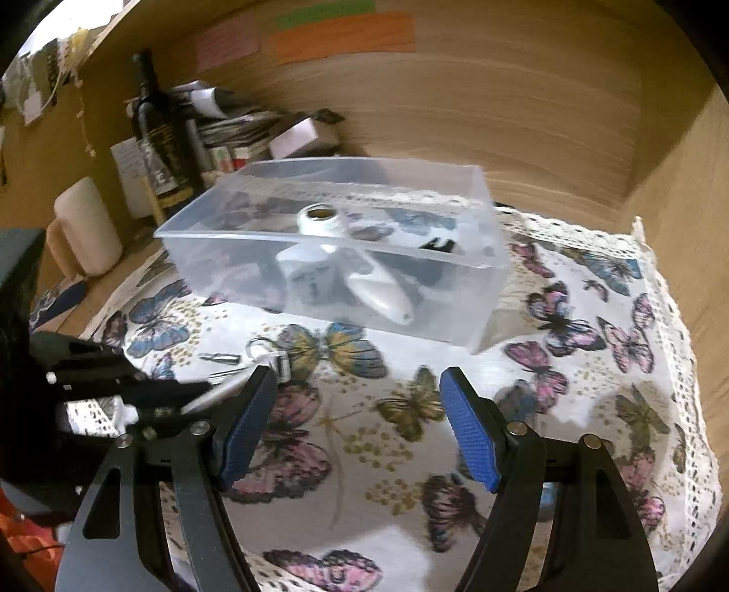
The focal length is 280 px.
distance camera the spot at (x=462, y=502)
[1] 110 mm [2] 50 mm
[1]
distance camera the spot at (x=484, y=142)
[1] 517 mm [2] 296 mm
[2]
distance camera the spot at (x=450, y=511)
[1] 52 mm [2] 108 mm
[2]
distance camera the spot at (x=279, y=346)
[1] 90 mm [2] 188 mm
[2]
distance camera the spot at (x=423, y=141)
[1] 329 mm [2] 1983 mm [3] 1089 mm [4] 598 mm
[1]
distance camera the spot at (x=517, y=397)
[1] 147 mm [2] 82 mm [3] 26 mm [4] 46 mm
[1]
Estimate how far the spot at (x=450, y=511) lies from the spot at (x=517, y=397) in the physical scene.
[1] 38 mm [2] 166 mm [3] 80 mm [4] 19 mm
[3]
